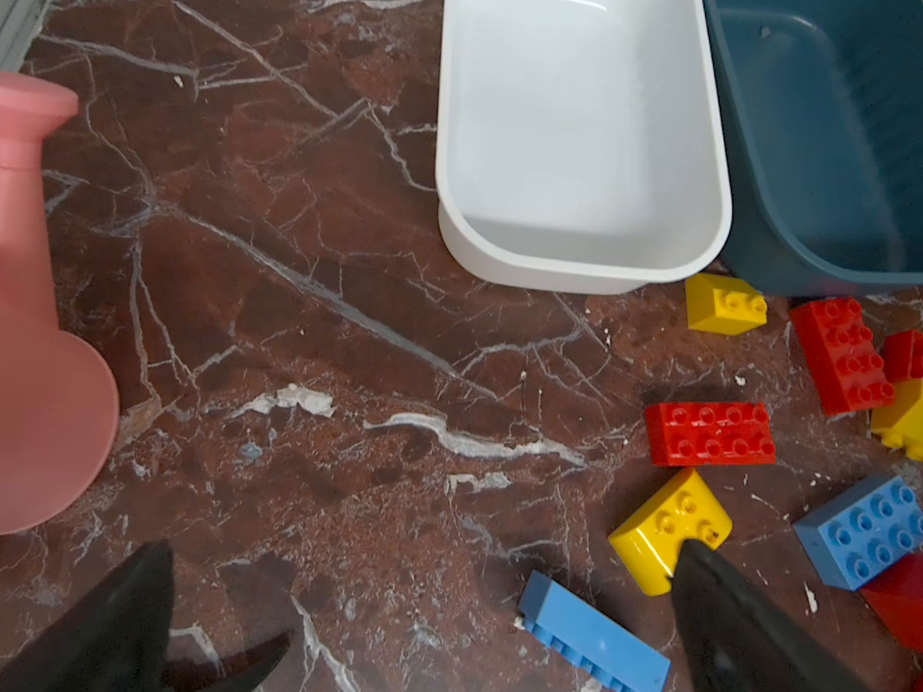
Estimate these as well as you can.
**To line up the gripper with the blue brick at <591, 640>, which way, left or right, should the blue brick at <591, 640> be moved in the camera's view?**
left

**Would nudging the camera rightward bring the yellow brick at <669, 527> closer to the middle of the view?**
yes

